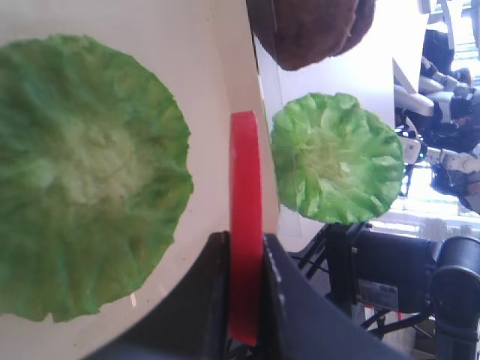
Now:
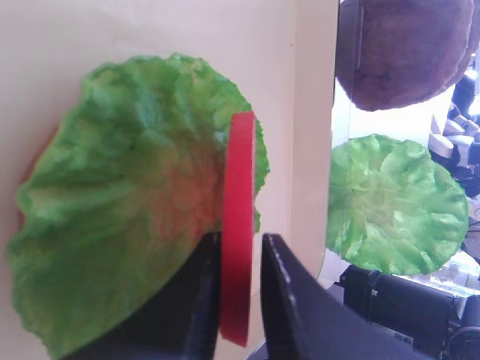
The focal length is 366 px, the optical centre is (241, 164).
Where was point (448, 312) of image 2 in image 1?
[423, 256]
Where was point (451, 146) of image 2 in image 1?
[431, 104]
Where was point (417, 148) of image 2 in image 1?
[348, 99]
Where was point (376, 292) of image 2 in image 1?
[356, 250]
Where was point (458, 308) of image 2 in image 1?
[433, 251]
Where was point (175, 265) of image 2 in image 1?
[103, 228]
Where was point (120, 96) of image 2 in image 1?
[6, 77]
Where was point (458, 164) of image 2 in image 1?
[442, 121]
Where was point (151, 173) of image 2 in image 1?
[58, 145]
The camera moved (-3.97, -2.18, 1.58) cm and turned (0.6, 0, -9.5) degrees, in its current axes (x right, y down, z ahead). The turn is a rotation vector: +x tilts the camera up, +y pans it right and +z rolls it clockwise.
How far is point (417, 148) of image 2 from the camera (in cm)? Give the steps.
Match in image 1: (348, 99)
Lens distortion: small
Corrected for the turn = (348, 99) rotated by (-0.6, 0, 9.5) degrees = (357, 121)
Parallax in x = 357 − 417 = -60 px
Pixels from centre = 357 − 241 = 116 px
Depth = (focal length × move right − pixels from centre × move ahead) / parallax = (366 × (-3.97) − 116 × 1.58) / (-60) = (-1453.02 − 183.28) / (-60) = -1636.3 / (-60) = 27.3 cm
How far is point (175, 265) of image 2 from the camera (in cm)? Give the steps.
Match in image 1: (103, 228)
Lens distortion: small
Corrected for the turn = (103, 228) rotated by (-0.6, 0, 9.5) degrees = (94, 208)
Parallax in x = 94 − 175 = -81 px
Pixels from centre = 94 − 241 = -147 px
Depth = (focal length × move right − pixels from centre × move ahead) / parallax = (366 × (-3.97) − (-147) × 1.58) / (-81) = (-1453.02 − (-232.26)) / (-81) = -1220.76 / (-81) = 15.1 cm
